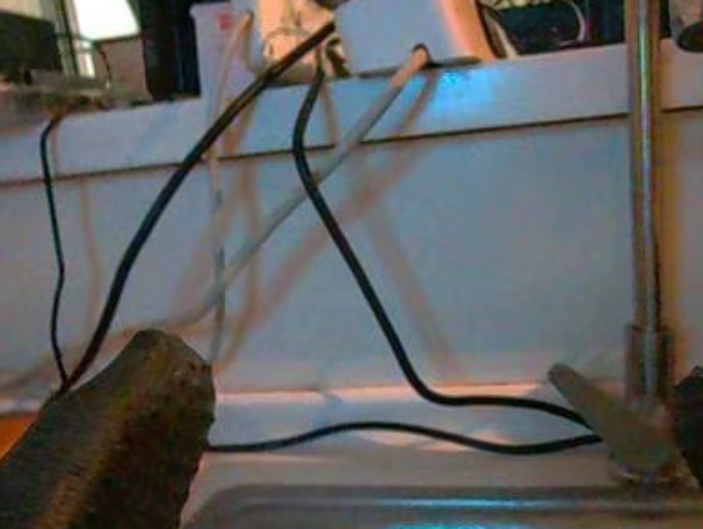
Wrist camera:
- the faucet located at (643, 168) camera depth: 0.356 m
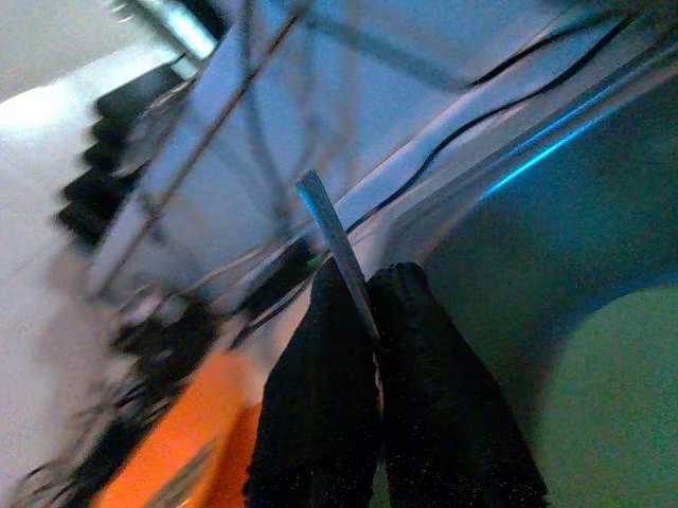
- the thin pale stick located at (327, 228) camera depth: 0.076 m
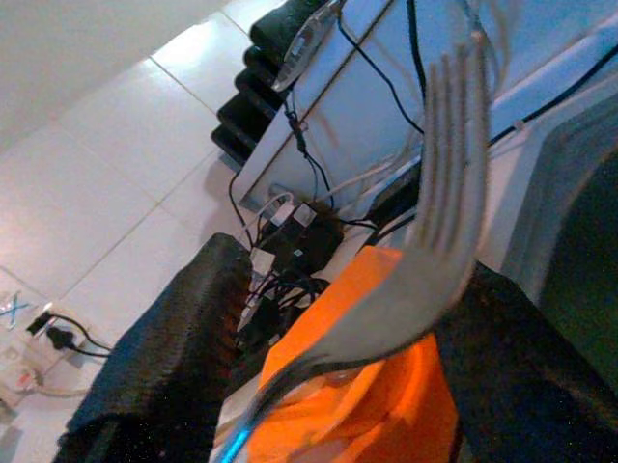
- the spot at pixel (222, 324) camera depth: 0.073 m
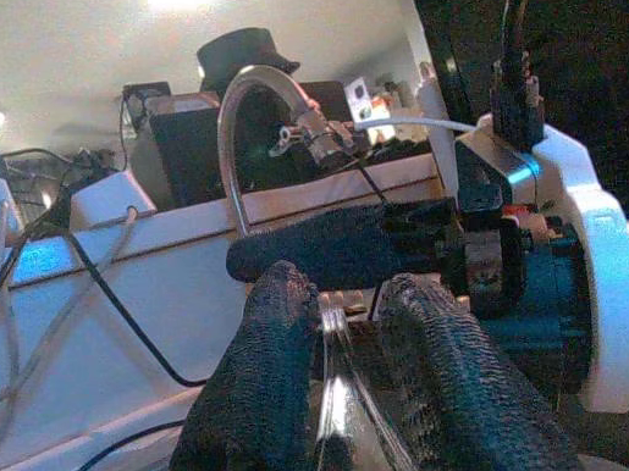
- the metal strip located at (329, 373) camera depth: 0.088 m
